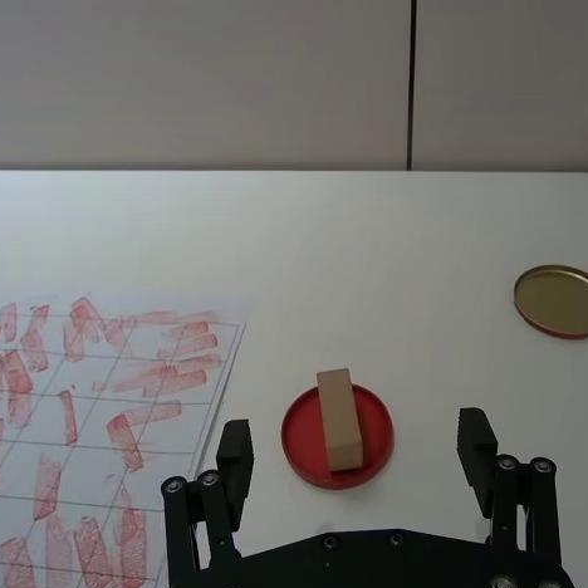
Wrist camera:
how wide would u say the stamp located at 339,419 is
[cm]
about 1.7 cm
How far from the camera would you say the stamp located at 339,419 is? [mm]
about 252 mm
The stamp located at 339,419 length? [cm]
about 5.4 cm
